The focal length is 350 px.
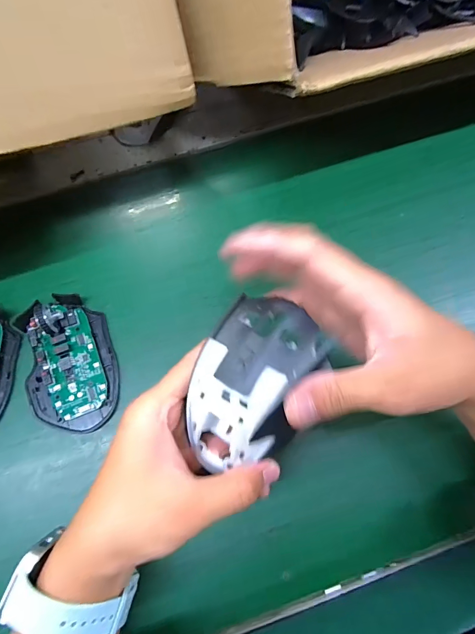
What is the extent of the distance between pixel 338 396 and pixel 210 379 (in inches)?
2.88

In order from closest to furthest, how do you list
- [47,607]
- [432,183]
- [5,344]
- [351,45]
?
1. [47,607]
2. [5,344]
3. [351,45]
4. [432,183]

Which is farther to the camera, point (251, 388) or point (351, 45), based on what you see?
point (351, 45)

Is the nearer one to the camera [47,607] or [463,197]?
[47,607]

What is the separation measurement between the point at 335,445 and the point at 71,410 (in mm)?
216

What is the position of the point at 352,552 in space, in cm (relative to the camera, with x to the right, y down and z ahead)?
(8.8, 17.9, 26.2)

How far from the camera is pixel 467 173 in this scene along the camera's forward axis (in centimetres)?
35.8

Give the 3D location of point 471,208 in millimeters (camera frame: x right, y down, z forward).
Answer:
(233, -107, 353)

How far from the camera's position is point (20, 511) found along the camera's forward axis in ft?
0.86

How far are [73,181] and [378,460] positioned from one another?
387 mm

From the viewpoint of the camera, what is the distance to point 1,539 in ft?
0.84

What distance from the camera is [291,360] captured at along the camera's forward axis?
20.2cm

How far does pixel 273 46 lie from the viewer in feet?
0.77

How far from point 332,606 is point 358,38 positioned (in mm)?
474

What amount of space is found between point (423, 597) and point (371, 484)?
0.259ft

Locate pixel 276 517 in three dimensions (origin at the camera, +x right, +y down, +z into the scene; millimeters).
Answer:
(30, 151, 259)

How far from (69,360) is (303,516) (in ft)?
0.74

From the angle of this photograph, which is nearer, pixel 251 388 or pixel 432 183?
pixel 251 388

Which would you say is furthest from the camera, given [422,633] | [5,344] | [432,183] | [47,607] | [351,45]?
[432,183]

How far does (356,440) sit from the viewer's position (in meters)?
0.28

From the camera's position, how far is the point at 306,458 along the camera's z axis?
27.8cm

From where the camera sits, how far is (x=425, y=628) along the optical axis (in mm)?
243

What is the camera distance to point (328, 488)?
27.5cm
